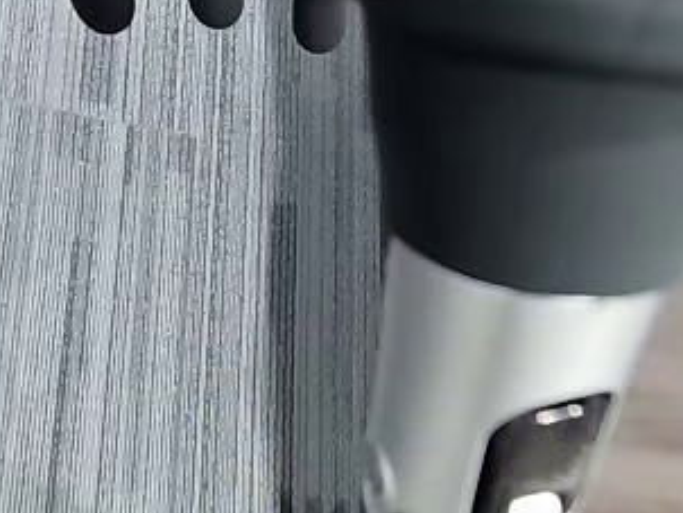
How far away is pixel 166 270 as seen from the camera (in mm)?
607

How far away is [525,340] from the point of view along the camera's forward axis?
0.064 meters

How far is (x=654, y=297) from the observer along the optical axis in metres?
0.066

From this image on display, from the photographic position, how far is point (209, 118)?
636 mm

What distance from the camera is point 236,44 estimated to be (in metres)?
0.655

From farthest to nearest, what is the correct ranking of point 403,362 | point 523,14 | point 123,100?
point 123,100
point 403,362
point 523,14

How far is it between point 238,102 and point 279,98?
0.135 ft

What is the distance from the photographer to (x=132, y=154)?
0.610 m

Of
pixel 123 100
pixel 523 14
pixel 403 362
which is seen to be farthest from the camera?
pixel 123 100

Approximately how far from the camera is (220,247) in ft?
2.058

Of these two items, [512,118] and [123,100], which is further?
[123,100]

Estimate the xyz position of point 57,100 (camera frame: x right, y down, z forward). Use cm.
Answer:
(-25.8, -14.2, 59.8)

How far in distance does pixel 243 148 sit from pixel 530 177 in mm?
604

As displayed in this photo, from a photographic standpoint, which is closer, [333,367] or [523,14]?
[523,14]

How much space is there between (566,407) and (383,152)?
0.030 meters

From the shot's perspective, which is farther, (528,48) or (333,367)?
(333,367)

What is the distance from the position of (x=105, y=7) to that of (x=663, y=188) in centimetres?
14.6

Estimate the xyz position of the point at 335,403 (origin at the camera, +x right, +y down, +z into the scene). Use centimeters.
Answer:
(-0.7, 13.8, 64.8)

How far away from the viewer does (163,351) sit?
598 millimetres

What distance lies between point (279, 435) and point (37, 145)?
342 mm

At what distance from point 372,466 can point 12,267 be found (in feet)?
1.872

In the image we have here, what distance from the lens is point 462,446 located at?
0.232 feet

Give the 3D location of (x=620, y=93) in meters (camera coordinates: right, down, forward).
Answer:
(0.021, -0.012, 0.054)
